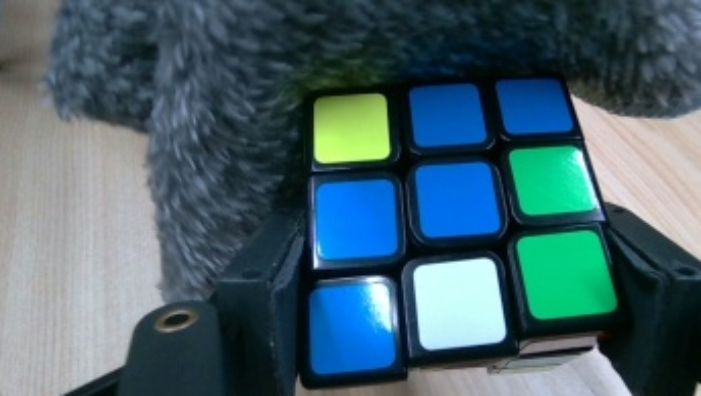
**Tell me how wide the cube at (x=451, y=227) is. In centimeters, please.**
5.4 centimeters

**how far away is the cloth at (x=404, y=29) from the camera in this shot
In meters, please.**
0.094 meters

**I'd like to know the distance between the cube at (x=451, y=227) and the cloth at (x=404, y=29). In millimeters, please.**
44 millimeters

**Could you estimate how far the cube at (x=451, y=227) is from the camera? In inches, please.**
3.2 inches

